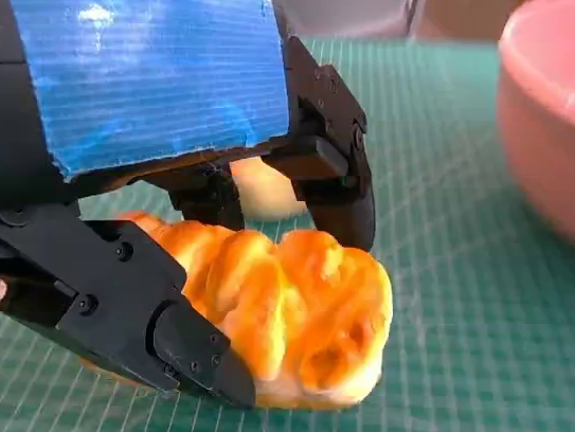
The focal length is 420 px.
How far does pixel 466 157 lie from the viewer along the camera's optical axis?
29.0 centimetres

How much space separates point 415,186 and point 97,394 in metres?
0.211

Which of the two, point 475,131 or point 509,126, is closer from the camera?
point 509,126

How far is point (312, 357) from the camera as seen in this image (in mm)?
128

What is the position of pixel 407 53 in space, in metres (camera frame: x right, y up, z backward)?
(0.118, 0.161, -0.407)

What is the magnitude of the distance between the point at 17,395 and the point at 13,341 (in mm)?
29

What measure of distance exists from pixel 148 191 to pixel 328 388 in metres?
0.194

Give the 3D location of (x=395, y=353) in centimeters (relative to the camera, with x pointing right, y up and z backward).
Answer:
(4.9, -6.3, -18.9)

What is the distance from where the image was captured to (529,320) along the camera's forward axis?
199 millimetres

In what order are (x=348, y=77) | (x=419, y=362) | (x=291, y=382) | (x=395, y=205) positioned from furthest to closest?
(x=348, y=77) > (x=395, y=205) > (x=419, y=362) > (x=291, y=382)

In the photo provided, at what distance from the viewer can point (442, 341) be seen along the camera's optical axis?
0.193 metres

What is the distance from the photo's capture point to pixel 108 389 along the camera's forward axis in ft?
0.595

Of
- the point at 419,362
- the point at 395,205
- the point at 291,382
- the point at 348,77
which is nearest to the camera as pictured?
the point at 291,382

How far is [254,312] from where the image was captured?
12.5 centimetres

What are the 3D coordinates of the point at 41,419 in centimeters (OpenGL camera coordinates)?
(-10.3, -8.5, -17.3)

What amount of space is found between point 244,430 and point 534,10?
0.843 ft

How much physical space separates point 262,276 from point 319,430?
80 millimetres

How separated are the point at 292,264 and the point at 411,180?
163 mm

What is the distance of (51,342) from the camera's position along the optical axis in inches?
7.77

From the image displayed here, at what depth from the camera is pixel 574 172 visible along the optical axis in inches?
6.56

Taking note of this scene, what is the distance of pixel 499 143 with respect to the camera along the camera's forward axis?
300 millimetres

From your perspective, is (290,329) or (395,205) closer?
(290,329)

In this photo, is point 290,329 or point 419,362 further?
point 419,362
